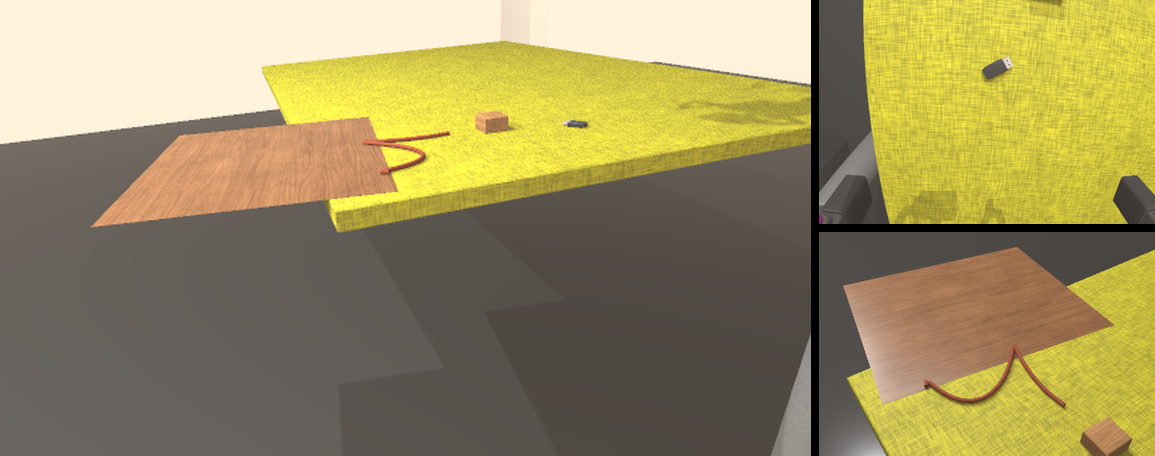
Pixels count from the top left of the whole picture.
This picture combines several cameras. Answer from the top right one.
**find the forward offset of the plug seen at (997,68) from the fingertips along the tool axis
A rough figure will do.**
Roughly 0.24 m ahead of the tips.

